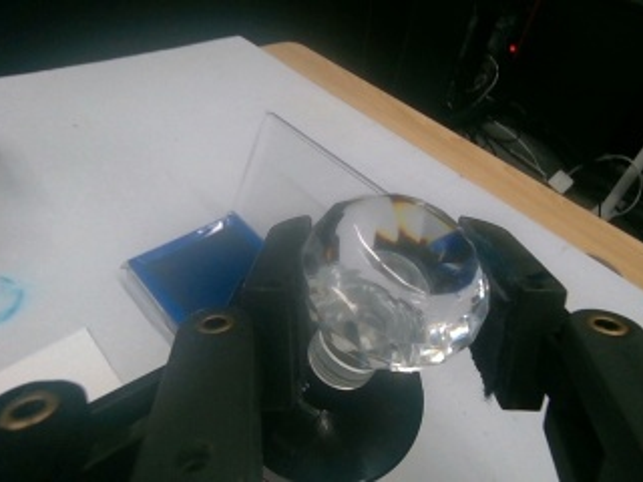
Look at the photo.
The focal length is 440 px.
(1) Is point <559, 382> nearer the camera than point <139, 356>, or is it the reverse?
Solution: Point <559, 382>
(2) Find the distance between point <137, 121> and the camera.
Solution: About 44.6 cm
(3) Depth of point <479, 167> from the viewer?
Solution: About 48.1 cm
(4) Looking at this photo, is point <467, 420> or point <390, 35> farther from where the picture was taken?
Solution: Point <390, 35>
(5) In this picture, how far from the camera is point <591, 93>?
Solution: About 155.5 cm
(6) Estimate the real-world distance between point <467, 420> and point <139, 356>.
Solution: About 19.7 cm
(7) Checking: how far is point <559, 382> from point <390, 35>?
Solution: About 157.4 cm
